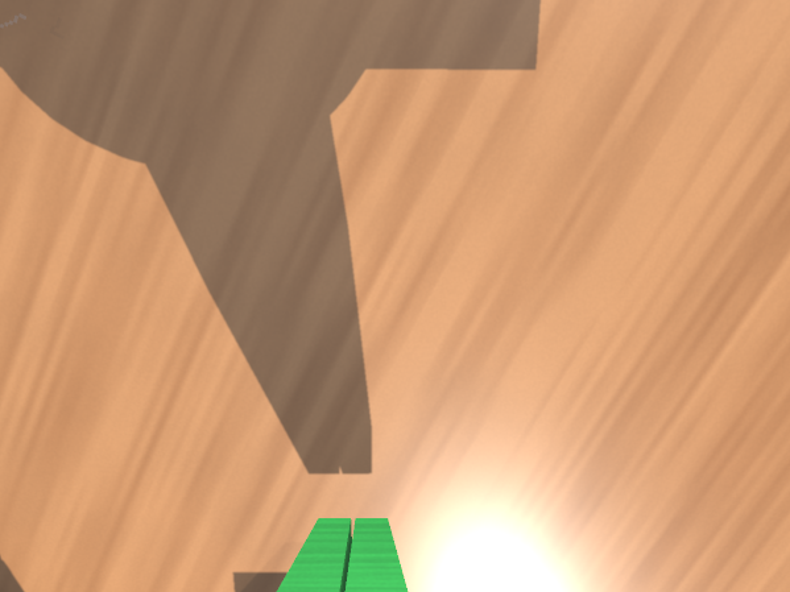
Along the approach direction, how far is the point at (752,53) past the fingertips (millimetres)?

Something like 11 millimetres.

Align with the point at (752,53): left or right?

Going by the photo, right.

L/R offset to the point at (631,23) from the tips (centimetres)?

Close to 5.8 centimetres right.

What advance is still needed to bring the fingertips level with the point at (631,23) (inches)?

0.4 inches ahead.

